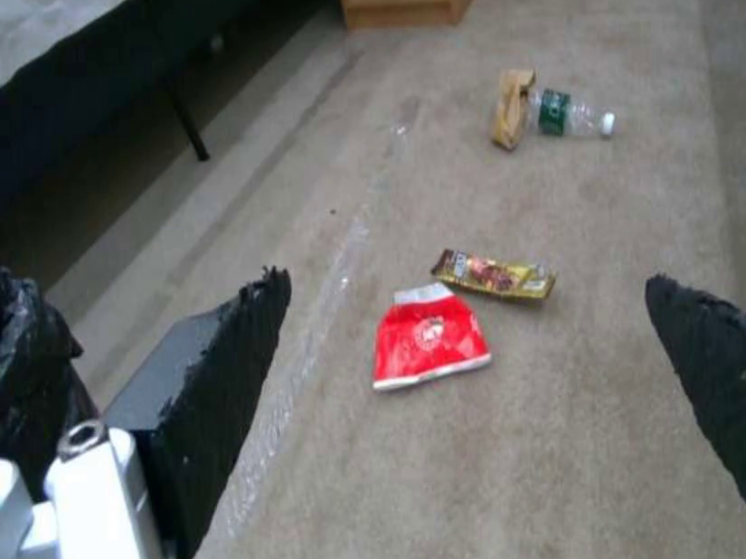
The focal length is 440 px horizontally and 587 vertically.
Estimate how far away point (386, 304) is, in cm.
73.2
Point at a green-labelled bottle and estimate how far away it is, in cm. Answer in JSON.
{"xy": [570, 115], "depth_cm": 90.3}
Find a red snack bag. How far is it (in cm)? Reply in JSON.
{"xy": [429, 336], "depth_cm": 63.1}
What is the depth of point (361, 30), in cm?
150.3
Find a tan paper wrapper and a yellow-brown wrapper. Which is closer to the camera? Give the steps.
Tan paper wrapper: at (512, 108), depth: about 94.2 cm
Yellow-brown wrapper: at (493, 274), depth: about 71.2 cm
Compare the depths: 71.2 < 94.2
Closer to the camera: yellow-brown wrapper
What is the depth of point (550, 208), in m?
0.806
